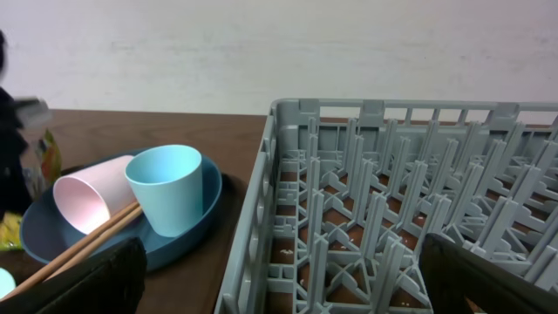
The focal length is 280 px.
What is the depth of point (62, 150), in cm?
49.9
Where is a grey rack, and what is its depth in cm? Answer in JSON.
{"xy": [359, 190], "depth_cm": 30.1}
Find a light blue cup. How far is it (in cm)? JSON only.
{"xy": [163, 170], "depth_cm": 31.6}
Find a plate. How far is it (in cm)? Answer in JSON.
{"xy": [49, 235], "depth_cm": 29.3}
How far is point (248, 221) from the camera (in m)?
0.16
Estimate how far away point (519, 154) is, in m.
0.38
